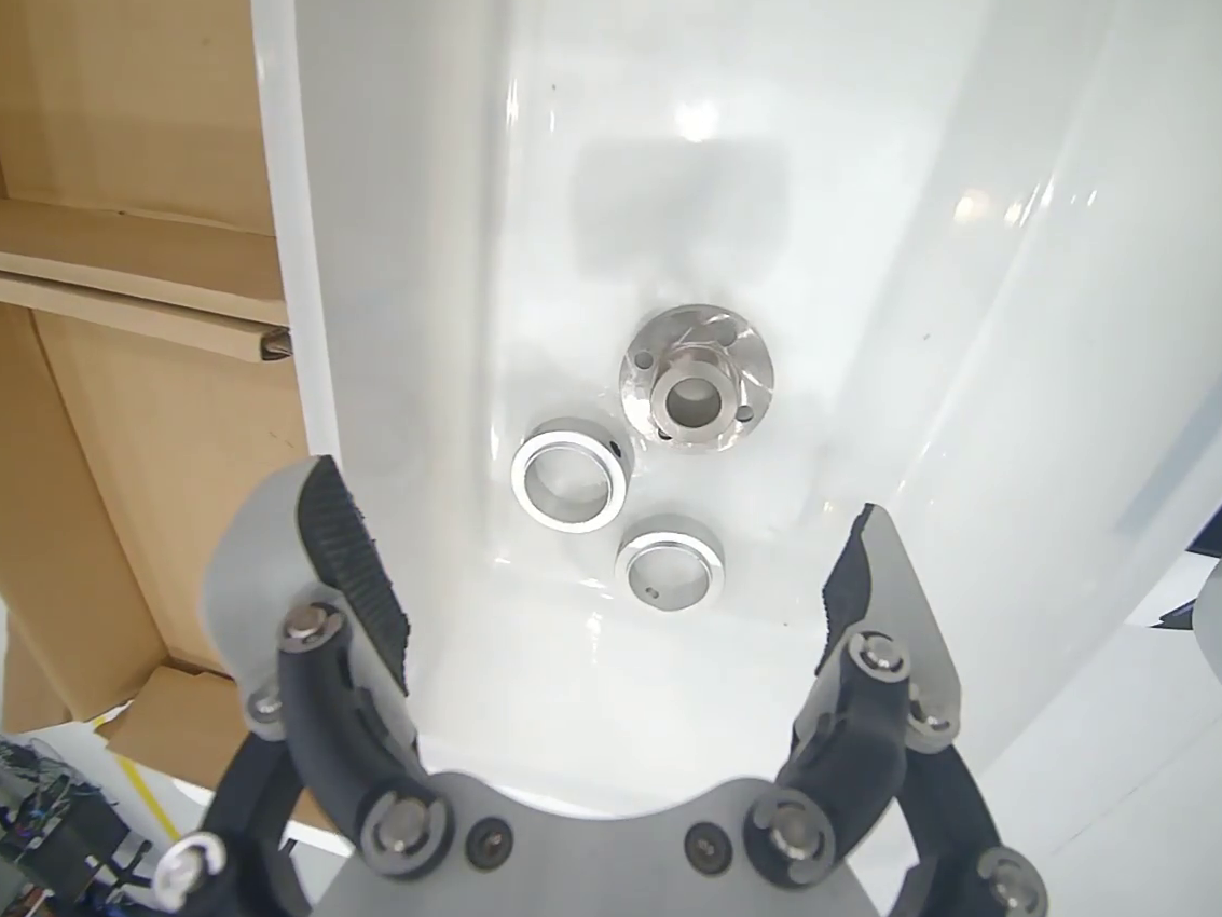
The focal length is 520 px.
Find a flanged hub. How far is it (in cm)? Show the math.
Pixel: (698, 392)
Edges: (620, 377), (772, 377)
Apparent size = 772 - 620 = 152 px
True size ≈ 5.5 cm
Distance = focal length · true size / apparent size = 520 · 5.5 / 152 = 18.8 cm
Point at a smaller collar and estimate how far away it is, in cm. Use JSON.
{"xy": [671, 563], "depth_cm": 23.6}
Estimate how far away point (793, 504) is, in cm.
21.6
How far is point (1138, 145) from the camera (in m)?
0.134
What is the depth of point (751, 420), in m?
0.190
